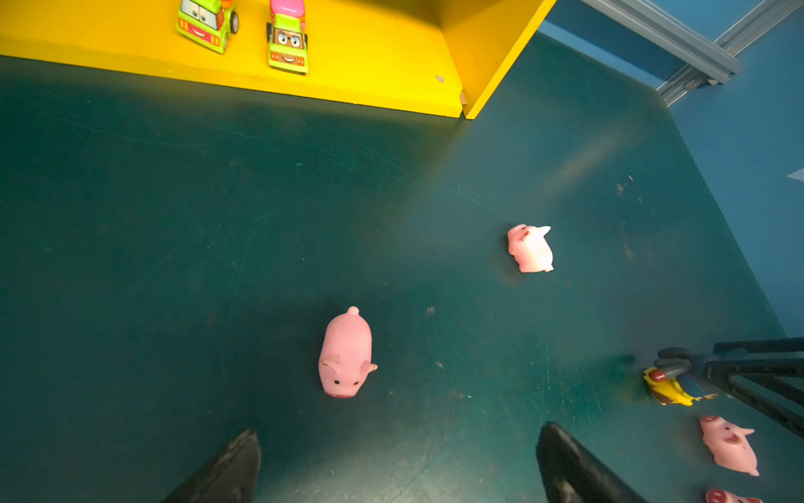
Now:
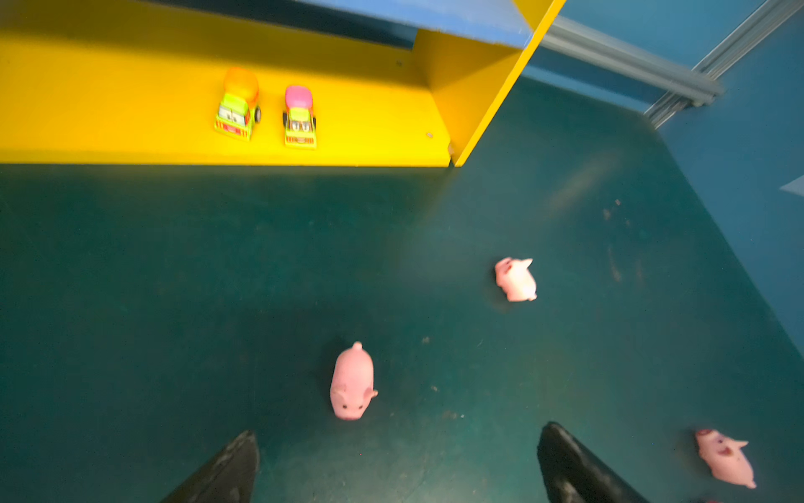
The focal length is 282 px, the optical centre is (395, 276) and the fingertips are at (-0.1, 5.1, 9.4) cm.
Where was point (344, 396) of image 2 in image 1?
[336, 369]
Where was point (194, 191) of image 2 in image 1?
[149, 109]
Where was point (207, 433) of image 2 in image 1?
[160, 410]
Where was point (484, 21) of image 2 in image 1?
out of view
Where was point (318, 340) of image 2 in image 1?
[305, 302]
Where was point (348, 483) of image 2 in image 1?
[337, 472]
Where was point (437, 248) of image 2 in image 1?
[445, 207]
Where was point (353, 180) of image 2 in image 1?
[351, 120]
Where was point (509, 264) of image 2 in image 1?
[525, 230]
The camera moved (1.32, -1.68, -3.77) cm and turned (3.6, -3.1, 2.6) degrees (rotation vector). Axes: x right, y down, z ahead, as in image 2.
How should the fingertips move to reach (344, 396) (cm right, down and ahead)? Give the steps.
Same point in image 1: (336, 369)
Lens distortion: small
Without the rotation = (336, 369) rotated by (-3.6, 3.1, -2.6) degrees = (355, 390)
Disparity in x = 355 - 344 = 11 px
Pixels from centre = 355 - 395 = -40 px
Depth = (focal length × move right - pixels from centre × move ahead) / disparity = (282 × 1.32 - (-40) × (-3.77)) / 11 = (372.24 - 150.8) / 11 = 221.44 / 11 = 20.1 cm
Right of the camera ≈ -3.7 cm
Down from the camera ≈ 7.9 cm
From the fingertips = (right, down, depth) - fingertips = (-3.7, 7.9, 20.1) - (-0.1, 5.1, 9.4) = (-3.6, 2.8, 10.7) cm
Between the fingers? no
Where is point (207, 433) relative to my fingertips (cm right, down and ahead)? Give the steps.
Same point in image 1: (160, 410)
Lens distortion: small
Without the rotation = (160, 410) rotated by (-3.6, 3.1, -2.6) degrees = (184, 436)
Disparity in x = 184 - 207 = -23 px
Pixels from centre = 184 - 395 = -211 px
Depth = (focal length × move right - pixels from centre × move ahead) / disparity = (282 × 1.32 - (-211) × (-3.77)) / (-23) = (372.24 - 795.47) / (-23) = -423.23 / (-23) = 18.4 cm
Right of the camera ≈ -12.3 cm
Down from the camera ≈ 9.4 cm
From the fingertips = (right, down, depth) - fingertips = (-12.3, 9.4, 18.4) - (-0.1, 5.1, 9.4) = (-12.2, 4.3, 9.0) cm
Between the fingers? no
